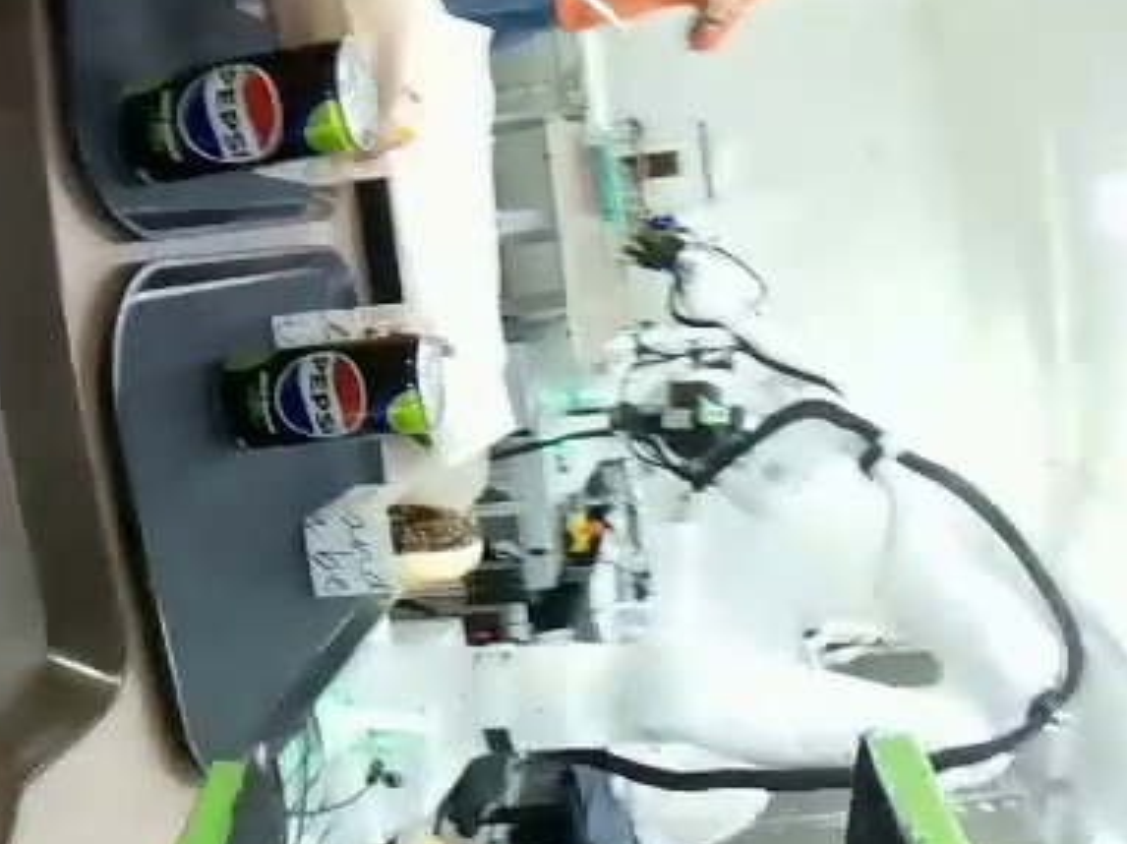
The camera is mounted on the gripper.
Question: How long is the black soda can at x=337, y=388? In centimetres, please. Just the number.
Answer: 11.9

Question: Hey, how wide's the black soda can at x=337, y=388? In centimetres, please. Just the number.
Answer: 5.0

Question: What depth does the camera see the black soda can at x=337, y=388 at? In centimetres, please. Just the number.
Answer: 53.4

